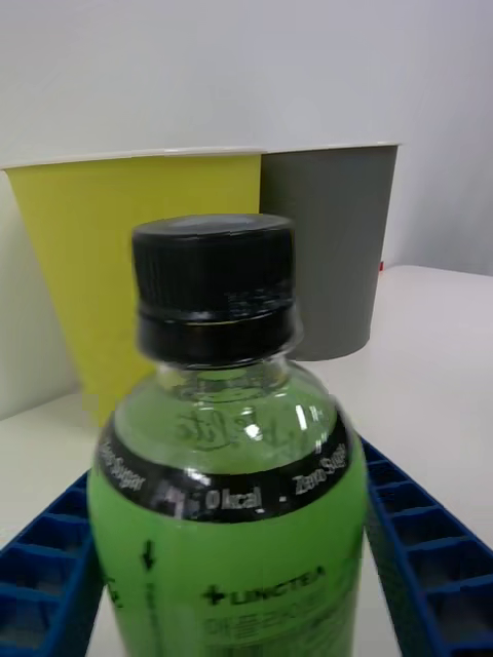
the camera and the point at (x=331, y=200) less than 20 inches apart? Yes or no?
Yes.

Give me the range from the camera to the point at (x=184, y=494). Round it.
3 inches.

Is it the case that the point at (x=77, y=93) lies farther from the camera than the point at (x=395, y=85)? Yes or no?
No.

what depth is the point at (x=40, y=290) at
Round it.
16 inches.

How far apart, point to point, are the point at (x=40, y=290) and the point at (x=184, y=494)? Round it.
15 inches.

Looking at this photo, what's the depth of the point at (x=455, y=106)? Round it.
32 inches.

